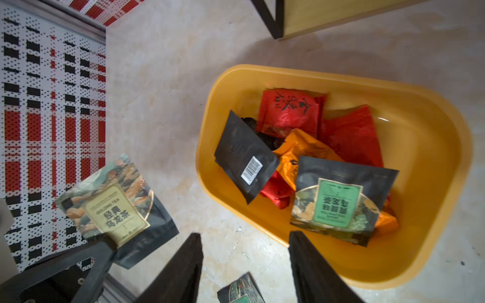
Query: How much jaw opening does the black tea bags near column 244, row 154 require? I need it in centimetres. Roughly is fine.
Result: ~9 centimetres
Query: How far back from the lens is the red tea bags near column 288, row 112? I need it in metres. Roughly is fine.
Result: ~0.21 metres
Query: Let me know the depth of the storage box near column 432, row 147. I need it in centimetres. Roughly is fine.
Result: ~16 centimetres
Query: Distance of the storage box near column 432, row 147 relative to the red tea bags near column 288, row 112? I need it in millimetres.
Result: ~138 millimetres
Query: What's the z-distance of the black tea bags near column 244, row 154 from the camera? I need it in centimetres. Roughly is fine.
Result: ~22 centimetres
